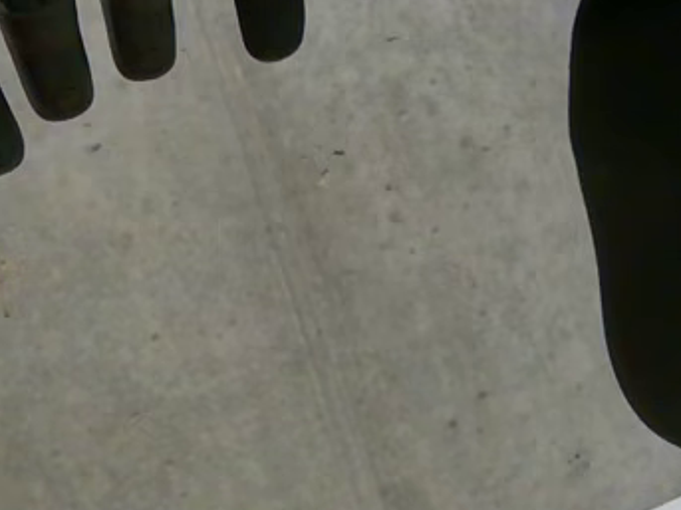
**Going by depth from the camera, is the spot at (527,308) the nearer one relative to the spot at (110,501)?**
No

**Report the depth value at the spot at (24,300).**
0.628m

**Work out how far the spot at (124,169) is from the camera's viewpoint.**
0.669m

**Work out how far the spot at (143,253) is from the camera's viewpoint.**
0.664m

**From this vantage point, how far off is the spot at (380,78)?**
0.752m

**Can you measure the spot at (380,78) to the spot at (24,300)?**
0.380m

